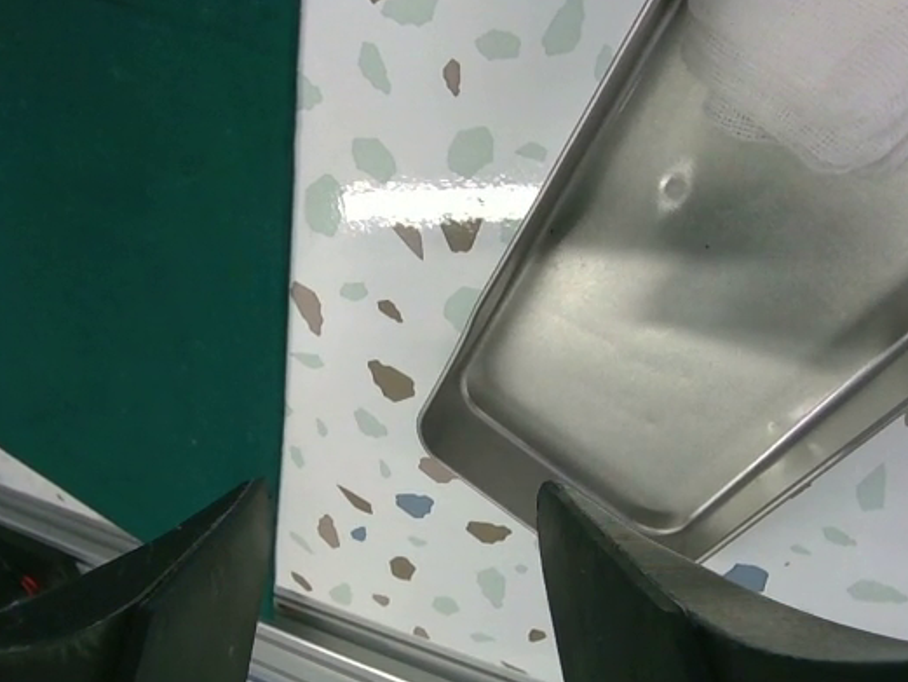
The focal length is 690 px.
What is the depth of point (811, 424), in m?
0.18
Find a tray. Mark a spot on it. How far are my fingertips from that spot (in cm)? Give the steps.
Where the fingertips would meet: at (403, 496), depth: about 14.9 cm
Tray: at (706, 314), depth: about 17.7 cm
Forward = object depth - fingertip depth = 17.7 - 14.9 = 2.8 cm
Right of the fingertips: about 7.8 cm
Down from the fingertips: about -4.4 cm
Total distance = sqrt(forward^2 + right^2 + down^2) = sqrt(2.8^2 + 7.8^2 + (-4.4)^2) = 9.4 cm
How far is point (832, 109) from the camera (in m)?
0.13
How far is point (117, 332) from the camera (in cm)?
31.6
